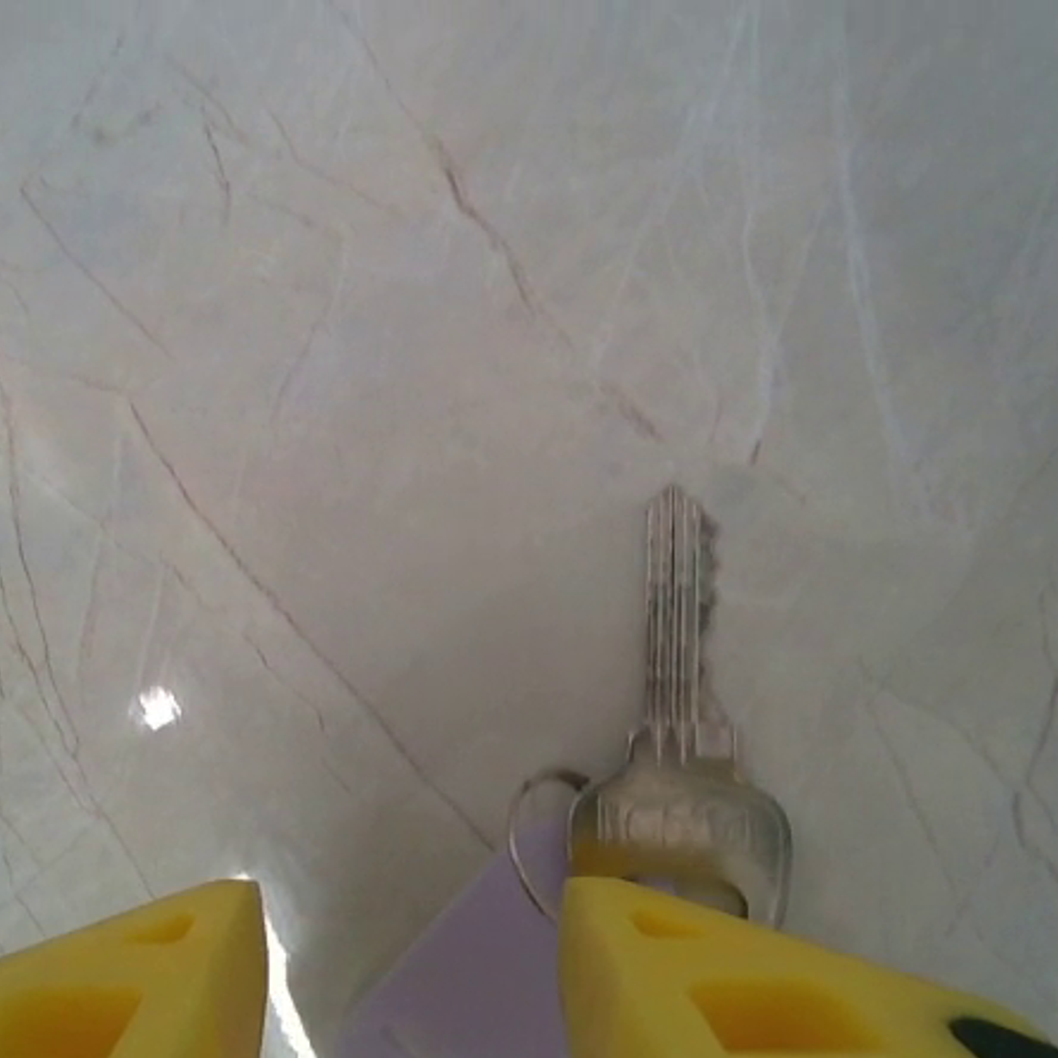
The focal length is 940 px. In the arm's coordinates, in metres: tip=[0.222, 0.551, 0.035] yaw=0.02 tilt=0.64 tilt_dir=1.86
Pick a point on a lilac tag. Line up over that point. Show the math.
Lilac tag: at (465, 1004)
Going straight down, the gripper lands at: (440, 893)
Offset right in the image: about 0.003 m
Offset up in the image: about -0.012 m
Image right, in the arm's axes = (cos(yaw), sin(yaw)) = (cos(0.02), sin(0.02)) = (1.000, 0.020)
Image up, in the arm's axes = (-sin(yaw), cos(yaw)) = (-0.020, 1.000)
Move = offset right * image right + offset up * image up = 0.003 * (1.000, 0.020) + (-0.012) * (-0.020, 1.000) = (0.003, -0.012) m
Goal = tip + move = (0.222, 0.551) + (0.003, -0.012) = (0.225, 0.539) m
Length of the move = sqrt(0.003^2 + (-0.012)^2) = 0.012 m
Lined up before moving (within 0.02 m)? 0.012 < 0.02, so yes
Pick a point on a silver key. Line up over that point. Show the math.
Silver key: at (682, 692)
Going straight down, the gripper lands at: (440, 893)
Offset right in the image: about 0.029 m
Offset up in the image: about 0.023 m
Image right, in the arm's axes = (cos(yaw), sin(yaw)) = (cos(0.02), sin(0.02)) = (1.000, 0.020)
Image up, in the arm's axes = (-sin(yaw), cos(yaw)) = (-0.020, 1.000)
Move = offset right * image right + offset up * image up = 0.029 * (1.000, 0.020) + 0.023 * (-0.020, 1.000) = (0.029, 0.024) m
Goal = tip + move = (0.222, 0.551) + (0.029, 0.024) = (0.251, 0.575) m
Length of the move = sqrt(0.029^2 + 0.024^2) = 0.038 m
Lined up before moving (within 0.02 m)? 0.038 >= 0.02, so no
